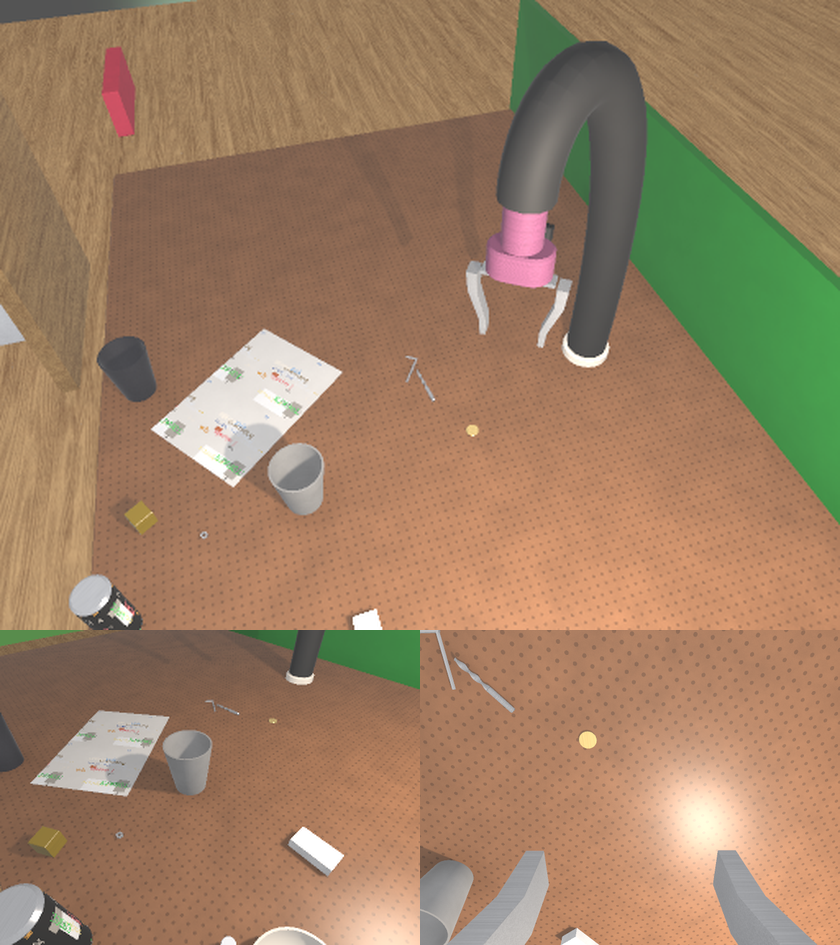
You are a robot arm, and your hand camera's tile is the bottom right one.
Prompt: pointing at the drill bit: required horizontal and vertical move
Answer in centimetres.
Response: Left 16.6 cm, up 5.9 cm.

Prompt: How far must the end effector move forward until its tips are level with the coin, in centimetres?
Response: 25.4 cm.

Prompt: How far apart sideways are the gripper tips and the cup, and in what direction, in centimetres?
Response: Left 24.7 cm.

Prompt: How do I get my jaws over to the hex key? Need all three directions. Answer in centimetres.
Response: Left 20.5 cm, up 9.4 cm, forward 24.3 cm.

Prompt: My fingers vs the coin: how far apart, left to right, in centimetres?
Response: Left 5.4 cm.

